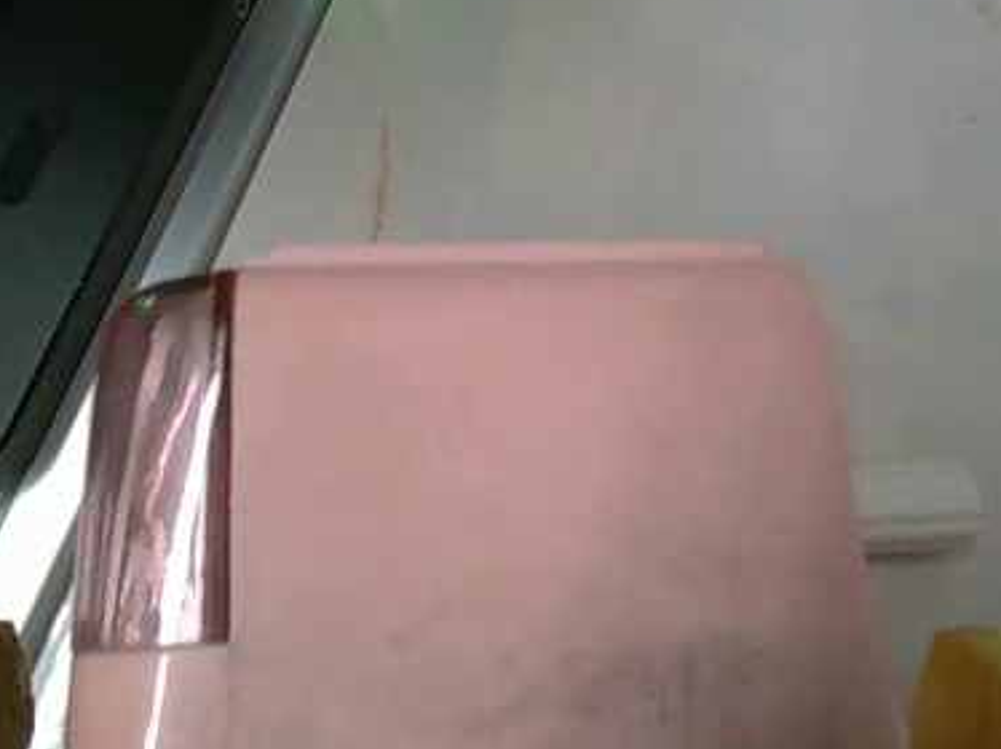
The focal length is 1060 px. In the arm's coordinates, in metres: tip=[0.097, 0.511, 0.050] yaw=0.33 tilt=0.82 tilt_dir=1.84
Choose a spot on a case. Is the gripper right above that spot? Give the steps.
Case: at (491, 595)
Where the gripper would land: (473, 675)
Gap right in the image ≈ 0.001 m
Gap up in the image ≈ 0.005 m
Image right, in the arm's axes = (cos(yaw), sin(yaw)) = (cos(0.33), sin(0.33)) = (0.946, 0.324)
Image up, in the arm's axes = (-sin(yaw), cos(yaw)) = (-0.324, 0.946)
Move = gap right · image right + gap up · image up = 0.001 · (0.946, 0.324) + 0.005 · (-0.324, 0.946) = (-0.001, 0.005) m
New position = tip + move = (0.097, 0.511) + (-0.001, 0.005) = (0.096, 0.516) m
Length of the move = √((-0.001)² + 0.005²) = 0.005 m
Lined up (within 0.02 m)? 0.005 < 0.02, so yes
